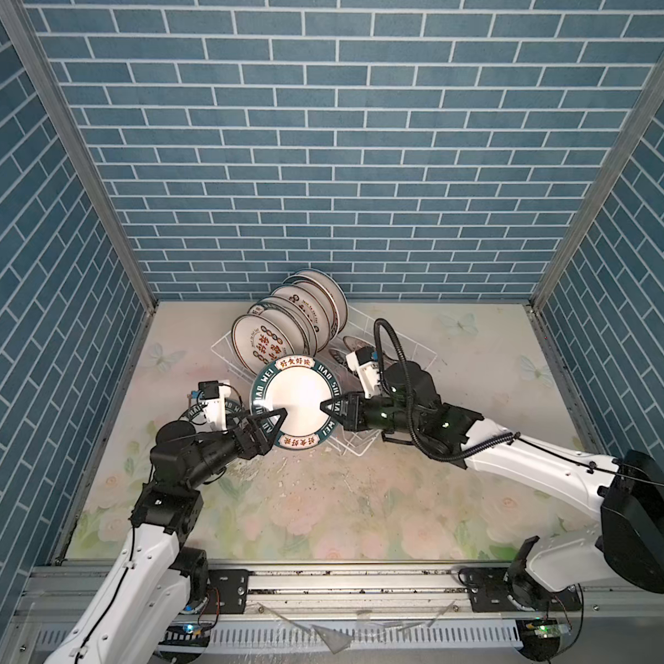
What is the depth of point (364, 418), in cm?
69.6
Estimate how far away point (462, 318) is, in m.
1.212
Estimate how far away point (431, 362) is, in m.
0.951
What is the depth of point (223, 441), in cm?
67.8
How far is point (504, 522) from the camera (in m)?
0.839
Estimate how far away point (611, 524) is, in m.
0.435
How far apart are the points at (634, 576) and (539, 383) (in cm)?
64.1
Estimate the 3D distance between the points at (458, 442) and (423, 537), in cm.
35.1
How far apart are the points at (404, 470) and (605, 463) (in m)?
0.487
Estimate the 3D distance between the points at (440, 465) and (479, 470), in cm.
35.2
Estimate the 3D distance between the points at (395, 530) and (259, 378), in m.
0.414
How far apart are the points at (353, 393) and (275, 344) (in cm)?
34.0
